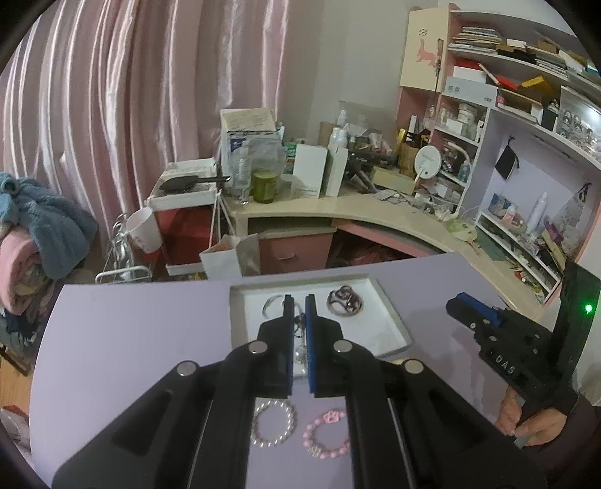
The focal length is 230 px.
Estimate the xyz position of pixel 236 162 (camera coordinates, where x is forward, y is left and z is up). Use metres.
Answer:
(0.667, 0.198, 0.260)

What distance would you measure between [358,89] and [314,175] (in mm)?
595

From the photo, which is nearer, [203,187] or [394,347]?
[394,347]

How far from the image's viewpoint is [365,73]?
34.89 inches

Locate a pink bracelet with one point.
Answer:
[327,435]

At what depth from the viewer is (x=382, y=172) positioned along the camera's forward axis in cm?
96.2

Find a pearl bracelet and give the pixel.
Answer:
[273, 423]

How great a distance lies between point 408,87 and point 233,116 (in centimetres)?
95.0

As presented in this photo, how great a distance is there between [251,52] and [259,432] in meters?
1.158

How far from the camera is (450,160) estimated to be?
875mm

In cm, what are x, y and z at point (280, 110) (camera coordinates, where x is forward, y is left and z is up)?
(83.2, 7.9, 55.5)

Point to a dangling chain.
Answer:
(299,340)

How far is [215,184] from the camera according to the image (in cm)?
63.0

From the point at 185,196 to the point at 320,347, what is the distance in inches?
24.08

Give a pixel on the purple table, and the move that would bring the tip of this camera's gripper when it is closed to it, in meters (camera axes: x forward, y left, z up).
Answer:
(132,339), offset (0.171, 0.293, -0.128)

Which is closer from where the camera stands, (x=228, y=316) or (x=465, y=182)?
(x=228, y=316)

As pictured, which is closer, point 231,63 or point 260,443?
point 260,443

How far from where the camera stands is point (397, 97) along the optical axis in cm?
100.9

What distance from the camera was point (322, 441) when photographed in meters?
0.229

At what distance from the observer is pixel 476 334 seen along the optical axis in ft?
0.473

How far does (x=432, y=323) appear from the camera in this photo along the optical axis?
41.4cm
